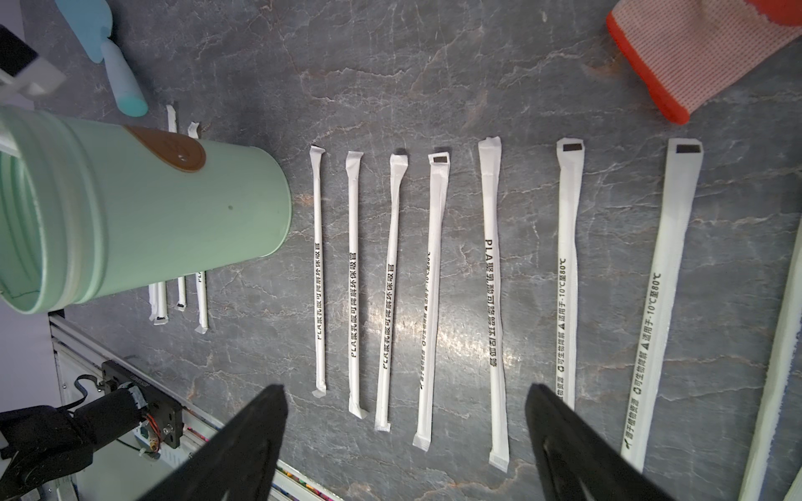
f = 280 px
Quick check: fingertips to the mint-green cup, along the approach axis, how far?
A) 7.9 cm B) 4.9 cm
A
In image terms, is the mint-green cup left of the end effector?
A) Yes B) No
A
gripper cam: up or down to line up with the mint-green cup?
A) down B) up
B
